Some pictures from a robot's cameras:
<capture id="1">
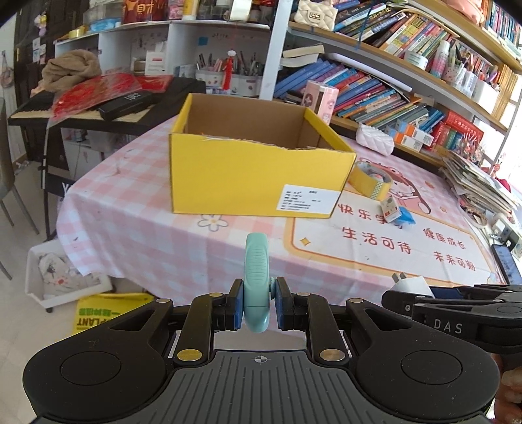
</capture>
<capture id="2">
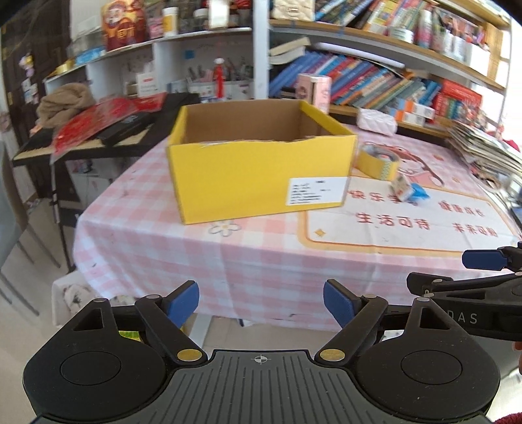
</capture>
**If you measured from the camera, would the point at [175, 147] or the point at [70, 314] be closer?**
the point at [175, 147]

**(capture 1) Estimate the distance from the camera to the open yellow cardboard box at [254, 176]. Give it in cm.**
approximately 29.8 centimeters

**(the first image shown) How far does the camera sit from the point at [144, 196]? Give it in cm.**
approximately 33.2 centimeters

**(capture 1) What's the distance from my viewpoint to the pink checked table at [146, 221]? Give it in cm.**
approximately 30.7 centimeters

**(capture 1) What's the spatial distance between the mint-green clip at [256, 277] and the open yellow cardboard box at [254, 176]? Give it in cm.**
approximately 19.0 centimeters

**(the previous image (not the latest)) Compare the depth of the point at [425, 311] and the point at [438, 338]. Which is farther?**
the point at [425, 311]

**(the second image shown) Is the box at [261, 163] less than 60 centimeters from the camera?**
yes

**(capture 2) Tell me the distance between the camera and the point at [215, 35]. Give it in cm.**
approximately 71.2 centimeters

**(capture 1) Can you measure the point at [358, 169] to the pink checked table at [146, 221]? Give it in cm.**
approximately 39.6 centimeters

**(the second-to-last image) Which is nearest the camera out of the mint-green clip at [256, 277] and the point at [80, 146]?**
the mint-green clip at [256, 277]

